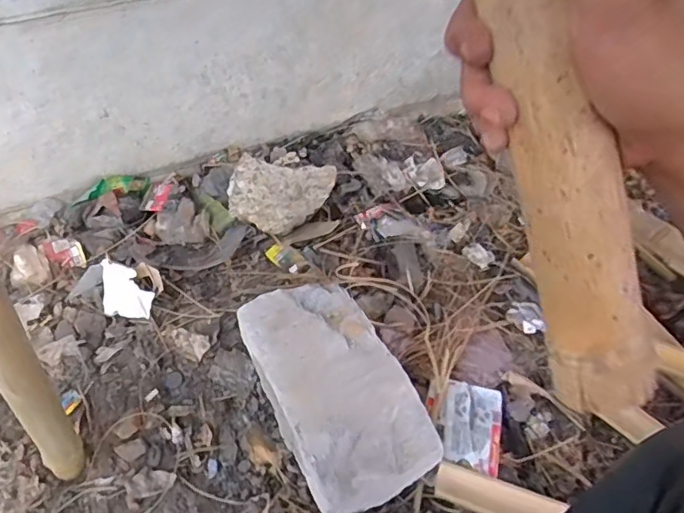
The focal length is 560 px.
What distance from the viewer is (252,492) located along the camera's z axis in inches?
33.04

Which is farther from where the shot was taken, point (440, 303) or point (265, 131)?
point (265, 131)

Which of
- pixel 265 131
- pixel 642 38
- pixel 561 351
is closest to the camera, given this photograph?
pixel 642 38

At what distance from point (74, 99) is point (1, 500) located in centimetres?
71.1

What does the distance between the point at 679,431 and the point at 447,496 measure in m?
0.441

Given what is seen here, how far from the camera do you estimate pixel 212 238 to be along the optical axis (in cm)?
119.1

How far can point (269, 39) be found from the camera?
1123mm

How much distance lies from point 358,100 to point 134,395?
2.806 ft

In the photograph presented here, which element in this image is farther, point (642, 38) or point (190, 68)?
point (190, 68)

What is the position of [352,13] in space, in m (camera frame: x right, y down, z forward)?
(0.018, -0.519, 1.200)

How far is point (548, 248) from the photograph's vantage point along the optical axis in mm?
272

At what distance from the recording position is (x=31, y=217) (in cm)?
112.8

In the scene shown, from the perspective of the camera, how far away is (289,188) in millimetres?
1184

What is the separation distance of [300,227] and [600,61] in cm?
104.0

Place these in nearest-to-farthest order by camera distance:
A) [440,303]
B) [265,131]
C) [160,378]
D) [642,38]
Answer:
[642,38]
[160,378]
[440,303]
[265,131]

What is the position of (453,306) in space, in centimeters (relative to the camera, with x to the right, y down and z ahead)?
(19.8, 9.2, 110.6)

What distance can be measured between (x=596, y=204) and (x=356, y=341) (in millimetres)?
701

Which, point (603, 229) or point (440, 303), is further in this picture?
point (440, 303)

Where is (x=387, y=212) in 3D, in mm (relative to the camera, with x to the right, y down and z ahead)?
(91, -98, 1250)

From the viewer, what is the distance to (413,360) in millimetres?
1017

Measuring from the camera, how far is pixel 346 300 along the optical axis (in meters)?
1.009

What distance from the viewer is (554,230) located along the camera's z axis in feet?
0.874

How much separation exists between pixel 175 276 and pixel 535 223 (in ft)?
3.126
